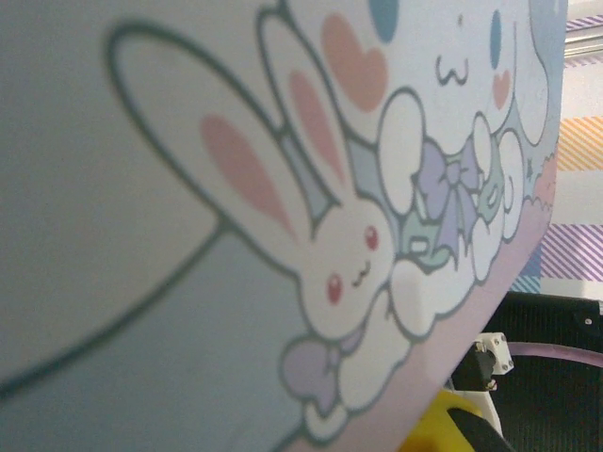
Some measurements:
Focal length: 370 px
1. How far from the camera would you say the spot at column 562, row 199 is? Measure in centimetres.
60.1 centimetres
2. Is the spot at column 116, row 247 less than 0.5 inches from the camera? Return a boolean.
False
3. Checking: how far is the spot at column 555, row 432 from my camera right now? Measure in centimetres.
41.8 centimetres
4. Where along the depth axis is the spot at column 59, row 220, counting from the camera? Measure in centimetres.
2.6 centimetres
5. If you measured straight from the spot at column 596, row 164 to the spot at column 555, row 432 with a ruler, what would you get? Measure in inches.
16.5 inches
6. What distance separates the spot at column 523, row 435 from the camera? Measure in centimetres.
43.2 centimetres
